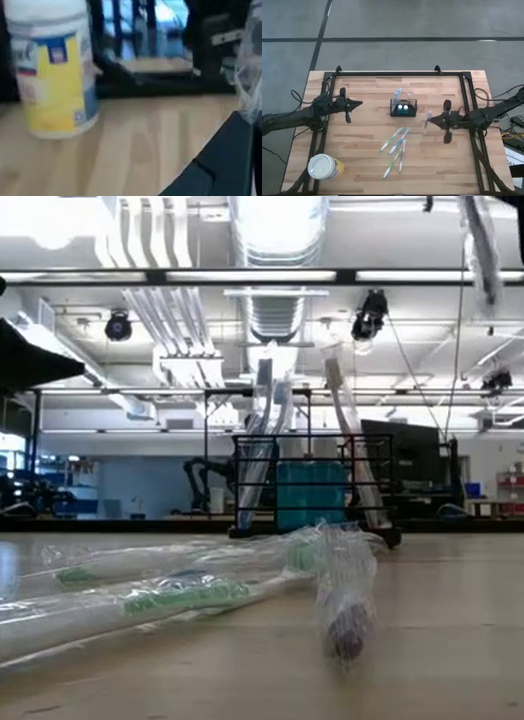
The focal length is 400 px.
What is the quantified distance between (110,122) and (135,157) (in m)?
0.104

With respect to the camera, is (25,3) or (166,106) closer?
(25,3)

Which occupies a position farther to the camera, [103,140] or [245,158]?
[103,140]

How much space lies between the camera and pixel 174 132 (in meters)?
0.615

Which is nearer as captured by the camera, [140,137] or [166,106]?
[140,137]

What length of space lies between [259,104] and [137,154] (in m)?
0.475

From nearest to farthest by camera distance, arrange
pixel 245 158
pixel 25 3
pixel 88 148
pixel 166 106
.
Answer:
pixel 245 158 < pixel 25 3 < pixel 88 148 < pixel 166 106

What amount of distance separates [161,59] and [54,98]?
30.3cm

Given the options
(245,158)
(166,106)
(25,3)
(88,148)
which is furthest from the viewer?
(166,106)

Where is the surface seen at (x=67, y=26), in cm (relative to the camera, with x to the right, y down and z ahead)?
(-8.1, -9.5, 55.5)

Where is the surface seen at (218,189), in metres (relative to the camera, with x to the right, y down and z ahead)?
(0.014, 0.015, 0.065)

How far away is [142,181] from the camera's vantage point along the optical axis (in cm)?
52.3

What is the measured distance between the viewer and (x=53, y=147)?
60.9 cm

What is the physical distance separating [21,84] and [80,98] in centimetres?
8.0

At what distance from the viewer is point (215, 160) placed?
75 millimetres

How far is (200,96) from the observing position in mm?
706

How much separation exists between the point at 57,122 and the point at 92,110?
0.055m

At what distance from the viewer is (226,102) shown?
0.676 metres

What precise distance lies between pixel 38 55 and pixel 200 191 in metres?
0.519

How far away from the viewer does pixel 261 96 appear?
0.105m

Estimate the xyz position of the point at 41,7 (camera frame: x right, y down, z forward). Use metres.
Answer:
(-0.111, -0.116, 0.542)

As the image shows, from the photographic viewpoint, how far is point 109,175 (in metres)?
0.540

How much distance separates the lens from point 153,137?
60.7 centimetres
